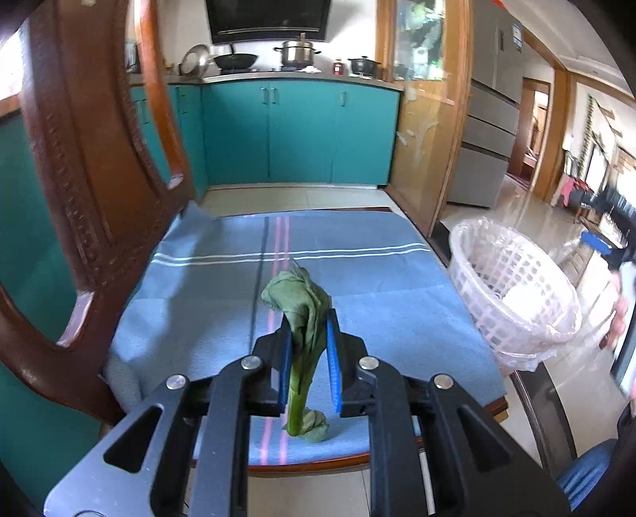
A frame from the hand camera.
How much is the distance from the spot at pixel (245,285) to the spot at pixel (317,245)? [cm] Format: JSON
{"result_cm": 12.6}

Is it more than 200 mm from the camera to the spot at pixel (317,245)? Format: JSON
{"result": true}

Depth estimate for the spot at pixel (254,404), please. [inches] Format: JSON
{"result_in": 2.4}

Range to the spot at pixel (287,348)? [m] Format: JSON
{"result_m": 0.086}

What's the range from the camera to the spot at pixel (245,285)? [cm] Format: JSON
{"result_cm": 30.4}

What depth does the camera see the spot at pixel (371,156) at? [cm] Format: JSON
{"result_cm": 153.8}

